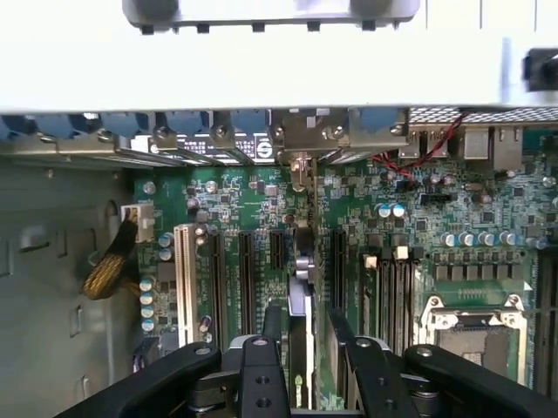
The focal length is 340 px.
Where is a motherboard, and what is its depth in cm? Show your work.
Pixel: (427, 257)
Edges: (140, 300), (538, 258)
Span in pixels = √((538 − 140)² + (300 − 258)²) = 400 px
Real span ≈ 27.3 cm
Depth = focal length × real span ÷ span in pixels = 340 × 27.3 ÷ 400 = 23.2 cm
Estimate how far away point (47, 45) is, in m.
0.074
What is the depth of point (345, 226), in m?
0.232
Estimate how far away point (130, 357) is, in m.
0.229
